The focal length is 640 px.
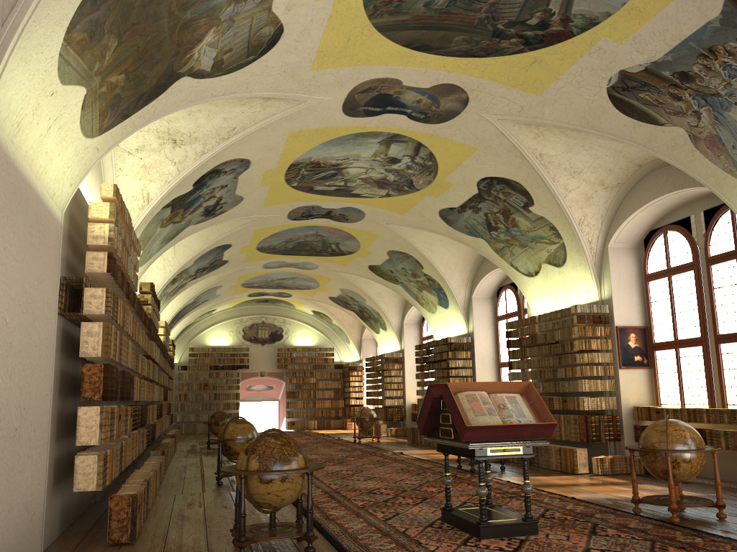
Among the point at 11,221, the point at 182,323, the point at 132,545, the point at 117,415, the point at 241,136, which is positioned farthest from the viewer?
the point at 182,323

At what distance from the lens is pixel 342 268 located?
88.6ft

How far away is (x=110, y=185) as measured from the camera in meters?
8.78

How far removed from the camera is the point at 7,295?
5.85 meters

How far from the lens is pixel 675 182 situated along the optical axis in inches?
518

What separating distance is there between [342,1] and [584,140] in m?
6.47

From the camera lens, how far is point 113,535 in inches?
318

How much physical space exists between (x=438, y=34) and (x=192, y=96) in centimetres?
398

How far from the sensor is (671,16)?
9.06m

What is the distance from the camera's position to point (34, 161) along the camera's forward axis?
6.57 m

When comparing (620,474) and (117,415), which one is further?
(620,474)

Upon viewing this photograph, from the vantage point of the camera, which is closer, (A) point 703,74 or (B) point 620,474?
(A) point 703,74

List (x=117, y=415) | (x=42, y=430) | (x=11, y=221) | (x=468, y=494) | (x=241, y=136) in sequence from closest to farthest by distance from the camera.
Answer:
(x=11, y=221) < (x=42, y=430) < (x=117, y=415) < (x=468, y=494) < (x=241, y=136)

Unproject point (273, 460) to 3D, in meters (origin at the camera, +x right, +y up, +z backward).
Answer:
(-1.11, -2.02, -7.49)

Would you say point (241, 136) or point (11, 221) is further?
point (241, 136)

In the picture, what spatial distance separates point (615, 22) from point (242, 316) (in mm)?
31305

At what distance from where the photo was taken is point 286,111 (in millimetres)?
12005

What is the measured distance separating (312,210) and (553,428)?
12804 mm

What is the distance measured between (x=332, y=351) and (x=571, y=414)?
24702mm

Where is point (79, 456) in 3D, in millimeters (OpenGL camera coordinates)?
(-3676, -2140, -8117)

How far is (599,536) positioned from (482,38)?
24.9 ft

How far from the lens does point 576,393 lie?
1622cm

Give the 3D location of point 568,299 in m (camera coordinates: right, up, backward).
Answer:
(5.23, -0.28, -16.65)
